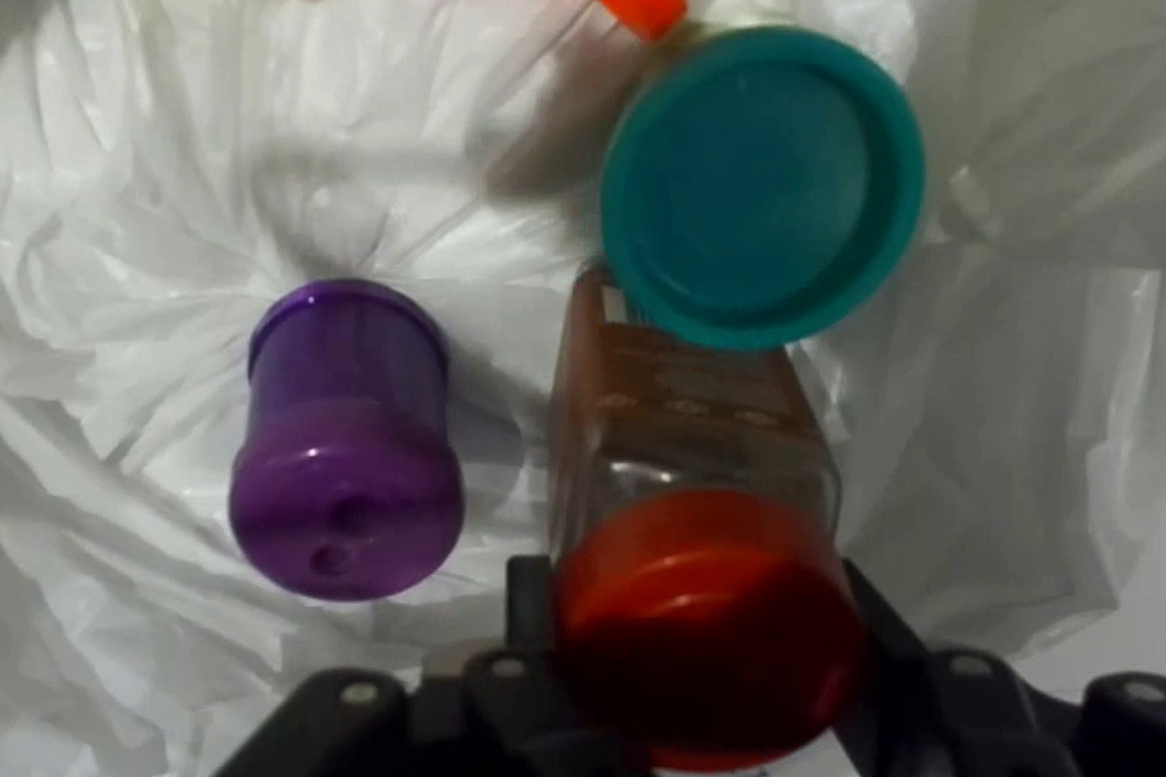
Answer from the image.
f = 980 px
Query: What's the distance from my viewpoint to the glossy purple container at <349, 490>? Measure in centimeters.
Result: Looks like 18cm.
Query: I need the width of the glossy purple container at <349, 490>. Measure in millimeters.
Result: Roughly 38mm.
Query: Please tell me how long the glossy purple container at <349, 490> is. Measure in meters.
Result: It measures roughly 0.07m.
